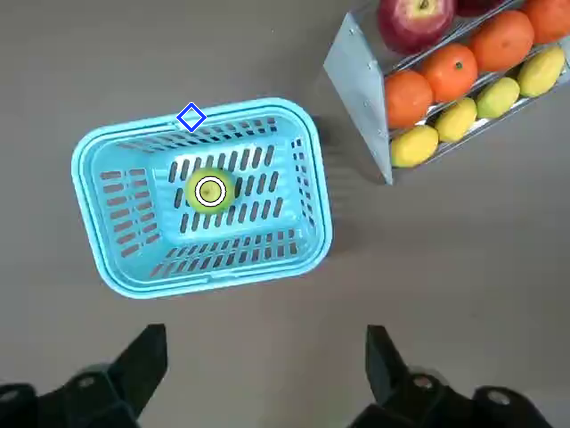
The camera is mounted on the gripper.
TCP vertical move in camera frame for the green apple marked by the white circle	Up
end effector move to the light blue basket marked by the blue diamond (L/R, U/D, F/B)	Left 11.6 centimetres, up 14.2 centimetres, forward 29.6 centimetres
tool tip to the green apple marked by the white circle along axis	41.2 centimetres
